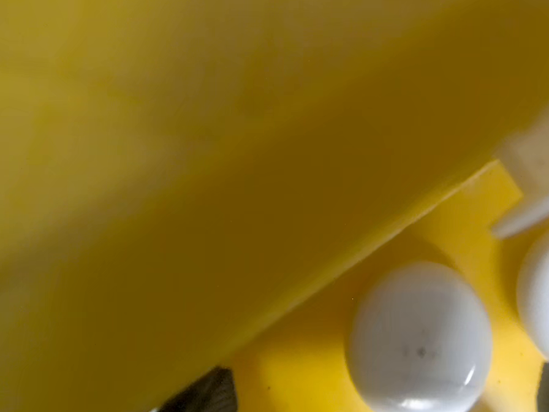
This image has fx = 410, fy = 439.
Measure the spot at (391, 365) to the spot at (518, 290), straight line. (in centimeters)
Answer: 4.7 centimeters
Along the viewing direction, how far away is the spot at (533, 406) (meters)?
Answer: 0.132 meters
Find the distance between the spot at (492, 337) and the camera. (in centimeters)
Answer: 12.4 centimeters
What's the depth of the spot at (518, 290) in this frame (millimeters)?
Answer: 124 millimeters
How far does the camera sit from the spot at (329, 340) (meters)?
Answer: 0.150 meters
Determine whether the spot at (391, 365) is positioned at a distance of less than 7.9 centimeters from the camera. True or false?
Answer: False
